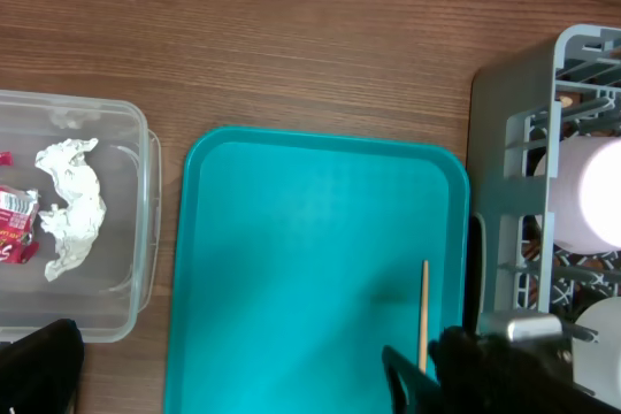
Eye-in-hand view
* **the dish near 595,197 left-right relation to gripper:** right
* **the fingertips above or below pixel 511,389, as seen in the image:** above
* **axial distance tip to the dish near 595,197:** 22.7 centimetres
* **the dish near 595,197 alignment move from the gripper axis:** right: 29.4 centimetres and down: 6.2 centimetres
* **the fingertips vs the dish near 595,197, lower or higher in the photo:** lower
